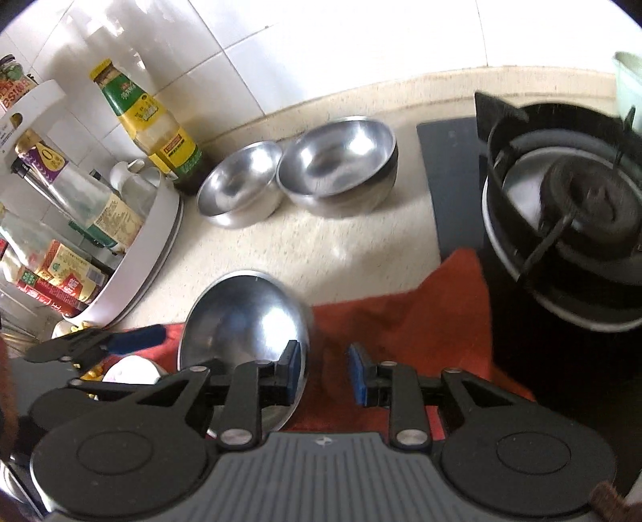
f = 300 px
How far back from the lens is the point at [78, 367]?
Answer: 0.153 m.
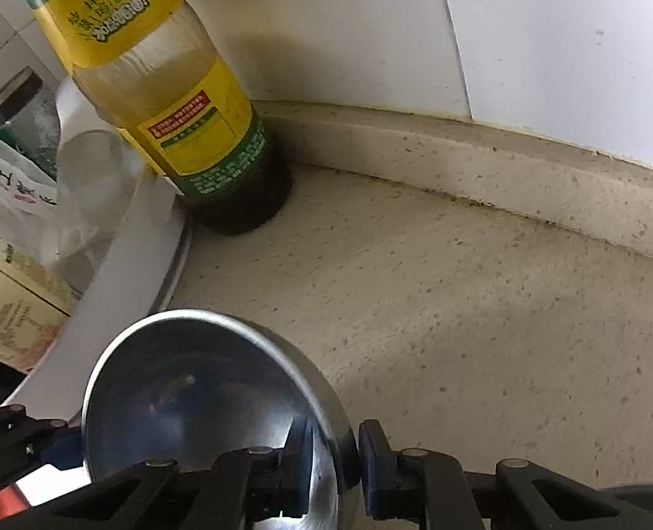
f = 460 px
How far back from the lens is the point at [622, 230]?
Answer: 0.183 m.
